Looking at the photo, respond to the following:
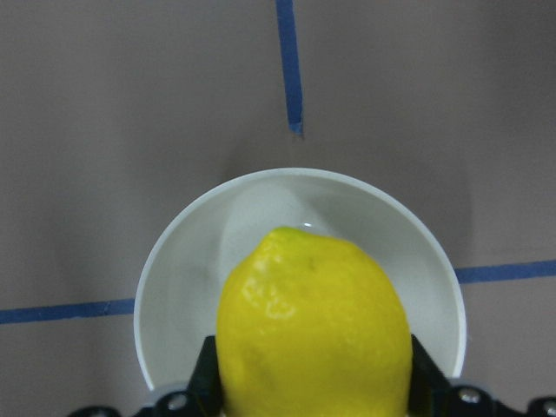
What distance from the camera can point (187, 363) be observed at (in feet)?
0.709

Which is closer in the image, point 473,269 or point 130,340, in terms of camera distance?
point 473,269

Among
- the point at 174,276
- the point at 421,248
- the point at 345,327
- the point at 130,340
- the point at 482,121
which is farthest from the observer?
the point at 130,340

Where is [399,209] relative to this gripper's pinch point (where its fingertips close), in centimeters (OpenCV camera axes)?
(3.9, -5.7, 1.3)

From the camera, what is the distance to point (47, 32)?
0.814 feet

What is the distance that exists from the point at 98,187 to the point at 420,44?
0.699 ft

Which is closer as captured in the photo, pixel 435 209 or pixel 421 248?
pixel 421 248

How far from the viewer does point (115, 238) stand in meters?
0.261

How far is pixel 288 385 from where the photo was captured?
0.403 ft

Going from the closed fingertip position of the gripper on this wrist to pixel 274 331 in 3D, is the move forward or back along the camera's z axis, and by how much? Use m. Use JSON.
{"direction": "back", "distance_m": 0.038}

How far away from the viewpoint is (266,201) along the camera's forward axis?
0.227 metres

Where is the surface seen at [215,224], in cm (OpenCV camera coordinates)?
(-3.5, 0.9, 22.0)

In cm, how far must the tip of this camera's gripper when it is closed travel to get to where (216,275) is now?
9.7

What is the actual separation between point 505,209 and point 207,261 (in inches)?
6.99

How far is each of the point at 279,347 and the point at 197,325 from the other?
120 mm

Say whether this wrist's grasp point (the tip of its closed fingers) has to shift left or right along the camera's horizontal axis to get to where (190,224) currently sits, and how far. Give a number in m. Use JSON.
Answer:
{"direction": "left", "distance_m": 0.055}

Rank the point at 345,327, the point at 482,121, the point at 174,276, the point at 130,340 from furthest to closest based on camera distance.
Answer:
the point at 130,340 > the point at 482,121 > the point at 174,276 > the point at 345,327

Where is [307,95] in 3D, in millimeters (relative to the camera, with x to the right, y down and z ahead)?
(17, -67, 240)

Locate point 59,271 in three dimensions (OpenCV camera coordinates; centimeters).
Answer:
(-14.6, 4.2, 26.7)

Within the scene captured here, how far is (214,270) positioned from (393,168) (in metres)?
0.123

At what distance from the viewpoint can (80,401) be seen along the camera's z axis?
27.8cm

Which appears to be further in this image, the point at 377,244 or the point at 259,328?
the point at 377,244

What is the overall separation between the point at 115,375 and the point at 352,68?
0.824 ft

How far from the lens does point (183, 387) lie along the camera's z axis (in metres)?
0.117

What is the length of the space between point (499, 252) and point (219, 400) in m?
0.189

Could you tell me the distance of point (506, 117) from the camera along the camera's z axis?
232 millimetres

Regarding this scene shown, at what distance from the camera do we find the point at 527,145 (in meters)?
0.233
